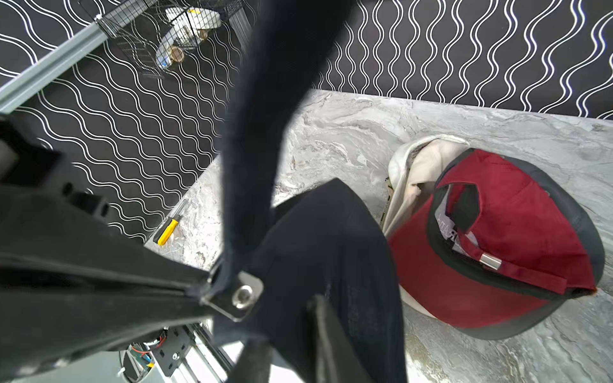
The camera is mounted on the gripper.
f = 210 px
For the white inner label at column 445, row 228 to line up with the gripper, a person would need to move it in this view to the left.
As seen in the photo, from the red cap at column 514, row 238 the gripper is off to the left.
